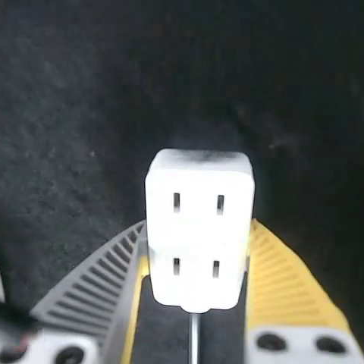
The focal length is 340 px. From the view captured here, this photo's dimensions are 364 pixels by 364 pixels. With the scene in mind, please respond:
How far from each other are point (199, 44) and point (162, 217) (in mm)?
51

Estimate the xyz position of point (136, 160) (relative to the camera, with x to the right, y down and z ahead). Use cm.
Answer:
(-1.5, -0.7, 11.2)

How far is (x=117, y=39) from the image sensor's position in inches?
3.90

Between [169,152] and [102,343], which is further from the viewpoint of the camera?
[169,152]

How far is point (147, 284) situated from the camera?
0.13 meters

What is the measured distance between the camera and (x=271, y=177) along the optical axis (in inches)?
4.44

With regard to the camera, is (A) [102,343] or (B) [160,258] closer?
(A) [102,343]

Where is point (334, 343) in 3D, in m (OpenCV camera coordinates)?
(0.032, 0.034, 0.074)

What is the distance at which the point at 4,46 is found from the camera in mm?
101

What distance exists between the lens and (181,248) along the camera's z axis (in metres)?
0.10

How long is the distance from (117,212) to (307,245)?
0.07 metres

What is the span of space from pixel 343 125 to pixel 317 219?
0.03 metres

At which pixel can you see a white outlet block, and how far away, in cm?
[199, 197], 9.4 cm

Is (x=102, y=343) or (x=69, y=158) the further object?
(x=69, y=158)

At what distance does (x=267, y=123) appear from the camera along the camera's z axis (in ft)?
0.35

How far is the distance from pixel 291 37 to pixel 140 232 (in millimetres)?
74

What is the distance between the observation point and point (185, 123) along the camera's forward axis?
0.11 metres

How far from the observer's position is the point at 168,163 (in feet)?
0.31
